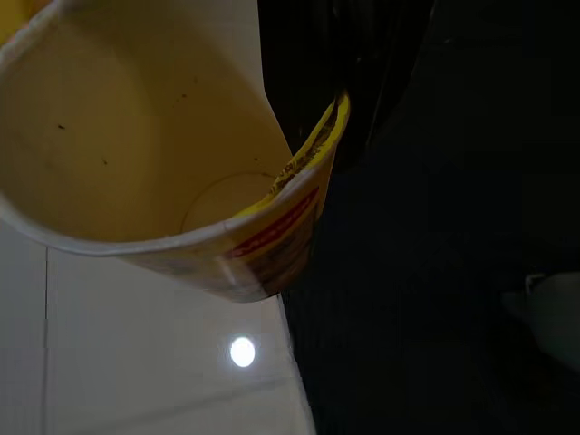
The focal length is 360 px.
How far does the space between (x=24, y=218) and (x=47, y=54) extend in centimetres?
4.0

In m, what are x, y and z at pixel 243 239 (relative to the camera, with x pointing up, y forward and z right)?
(-0.003, 0.063, -0.008)

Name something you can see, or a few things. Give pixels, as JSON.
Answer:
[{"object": "yellow paper cup", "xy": [162, 155]}]

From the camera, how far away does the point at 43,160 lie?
0.081 metres

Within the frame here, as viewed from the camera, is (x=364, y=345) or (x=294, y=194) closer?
(x=294, y=194)

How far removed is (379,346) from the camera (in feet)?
1.530

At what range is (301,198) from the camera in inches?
2.46

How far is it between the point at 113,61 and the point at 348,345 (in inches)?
17.40

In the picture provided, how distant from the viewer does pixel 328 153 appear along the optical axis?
0.060 metres

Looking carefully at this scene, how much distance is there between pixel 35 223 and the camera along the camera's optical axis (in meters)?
0.063

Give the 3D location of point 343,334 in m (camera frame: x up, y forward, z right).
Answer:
(-0.146, 0.472, 0.070)

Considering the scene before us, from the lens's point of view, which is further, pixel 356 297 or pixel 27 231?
pixel 356 297

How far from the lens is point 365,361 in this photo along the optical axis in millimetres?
461

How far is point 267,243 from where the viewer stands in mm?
70

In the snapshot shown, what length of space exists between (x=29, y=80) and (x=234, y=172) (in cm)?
9.3

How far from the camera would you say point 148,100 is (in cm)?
11.2
